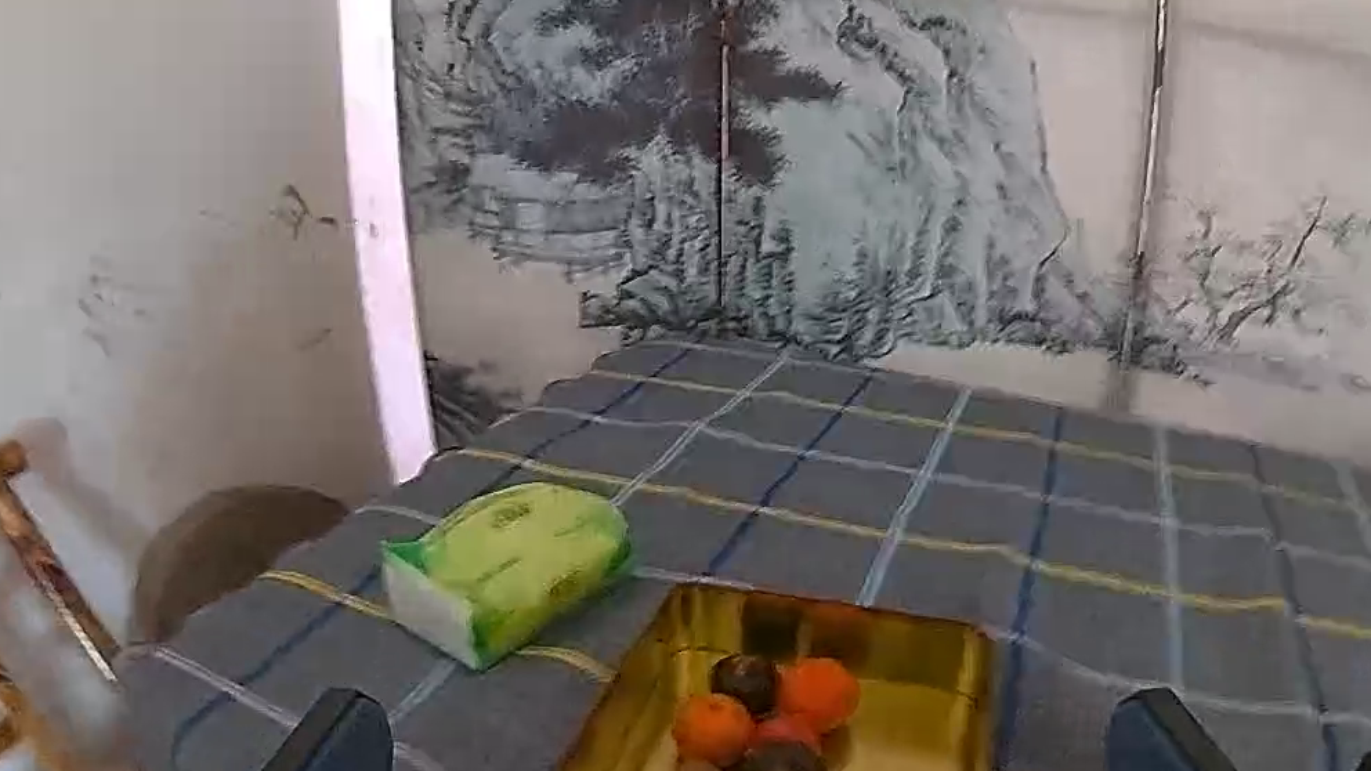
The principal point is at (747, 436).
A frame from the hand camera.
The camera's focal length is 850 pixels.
**In centimetres, what is the displacement from the camera's optical center to the painted screen? Use the axes x right, y down, z forward.**
(16.2, -42.8, 87.0)

**If the camera's axes are x right, y down, z forward, what are the coordinates of the tissue pack relative to the camera, in centimetres?**
(-13.7, 6.8, 46.5)

